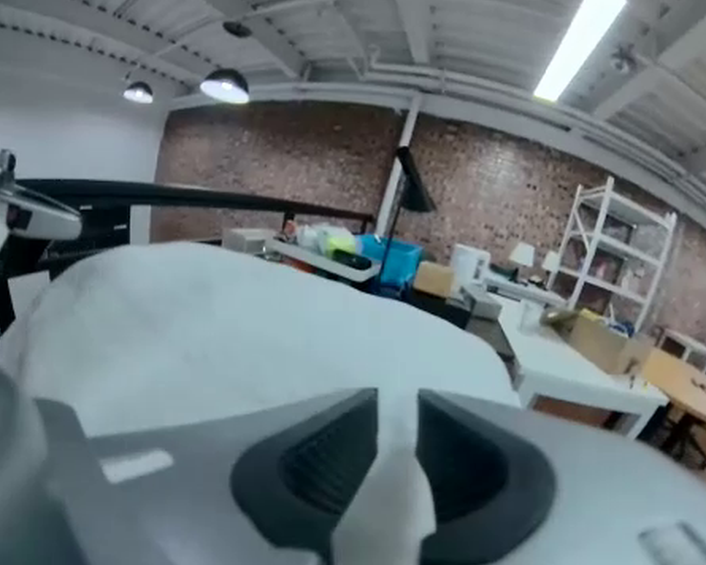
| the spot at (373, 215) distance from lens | 2.93 meters |
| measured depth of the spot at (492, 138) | 2.19 meters |
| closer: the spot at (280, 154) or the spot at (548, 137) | The spot at (548, 137) |
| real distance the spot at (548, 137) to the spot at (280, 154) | 3.60 meters |
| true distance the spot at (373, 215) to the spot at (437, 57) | 2.03 meters |
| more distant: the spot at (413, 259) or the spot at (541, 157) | The spot at (541, 157) |
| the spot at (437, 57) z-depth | 1.94 meters |
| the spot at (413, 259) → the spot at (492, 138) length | 2.32 meters |
